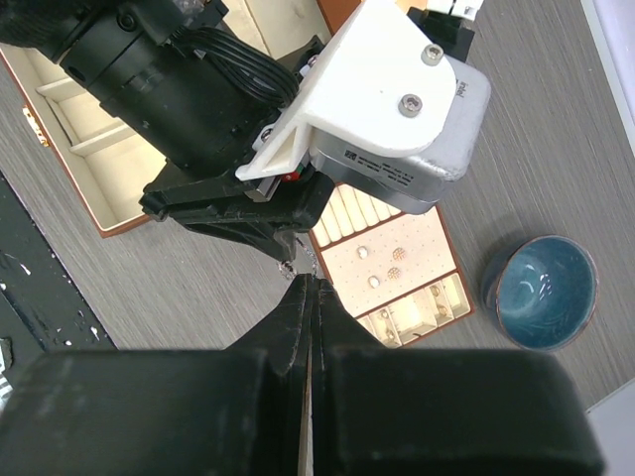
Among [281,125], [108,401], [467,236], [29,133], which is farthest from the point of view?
[467,236]

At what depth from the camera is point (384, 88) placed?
0.339ft

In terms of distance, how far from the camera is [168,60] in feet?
0.445

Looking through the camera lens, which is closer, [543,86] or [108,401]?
[108,401]

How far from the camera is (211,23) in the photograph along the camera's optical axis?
5.60 inches

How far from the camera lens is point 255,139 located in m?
0.141

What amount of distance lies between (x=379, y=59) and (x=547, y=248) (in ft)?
1.489

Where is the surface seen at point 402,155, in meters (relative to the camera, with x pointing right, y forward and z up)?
(0.023, 0.108, 0.023)

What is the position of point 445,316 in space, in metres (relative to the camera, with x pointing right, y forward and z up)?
(0.159, 0.484, -0.099)

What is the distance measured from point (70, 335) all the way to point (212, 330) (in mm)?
148

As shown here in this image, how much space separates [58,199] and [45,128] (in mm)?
90

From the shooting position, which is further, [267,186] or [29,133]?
[29,133]

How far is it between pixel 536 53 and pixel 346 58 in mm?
510

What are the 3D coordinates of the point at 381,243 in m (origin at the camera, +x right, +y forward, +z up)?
(0.072, 0.450, -0.007)

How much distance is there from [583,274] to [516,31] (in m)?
0.314

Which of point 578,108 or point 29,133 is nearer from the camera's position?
point 29,133

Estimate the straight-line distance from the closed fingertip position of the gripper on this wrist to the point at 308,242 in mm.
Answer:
306

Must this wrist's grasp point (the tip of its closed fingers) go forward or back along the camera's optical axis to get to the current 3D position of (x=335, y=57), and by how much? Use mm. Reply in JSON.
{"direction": "back", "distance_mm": 43}

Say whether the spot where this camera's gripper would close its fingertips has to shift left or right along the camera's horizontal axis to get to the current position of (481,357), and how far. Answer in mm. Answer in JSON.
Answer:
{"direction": "right", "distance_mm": 17}

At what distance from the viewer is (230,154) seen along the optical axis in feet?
0.470

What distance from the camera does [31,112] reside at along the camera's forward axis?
1.101ft

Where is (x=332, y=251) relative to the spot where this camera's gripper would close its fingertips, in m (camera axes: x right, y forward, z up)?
(0.018, 0.289, 0.002)

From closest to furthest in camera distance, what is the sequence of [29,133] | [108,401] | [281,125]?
[108,401]
[281,125]
[29,133]

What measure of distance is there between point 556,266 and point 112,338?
53.6cm

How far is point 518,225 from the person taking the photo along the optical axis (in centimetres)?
51.0

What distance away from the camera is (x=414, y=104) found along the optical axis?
10.2 cm

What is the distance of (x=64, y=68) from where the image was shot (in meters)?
0.135
